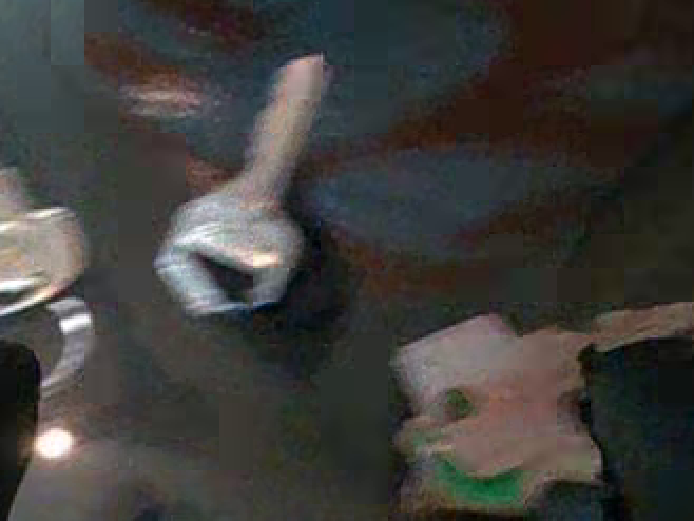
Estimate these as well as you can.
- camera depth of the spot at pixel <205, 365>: 6 inches.
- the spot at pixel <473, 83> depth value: 7 inches.
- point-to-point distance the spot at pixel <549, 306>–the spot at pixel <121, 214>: 3 inches.
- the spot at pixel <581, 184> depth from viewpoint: 7 inches.
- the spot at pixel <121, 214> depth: 6 inches.
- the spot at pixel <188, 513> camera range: 6 inches.
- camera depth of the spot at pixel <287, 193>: 6 inches.
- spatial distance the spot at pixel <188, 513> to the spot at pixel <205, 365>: 1 inch.
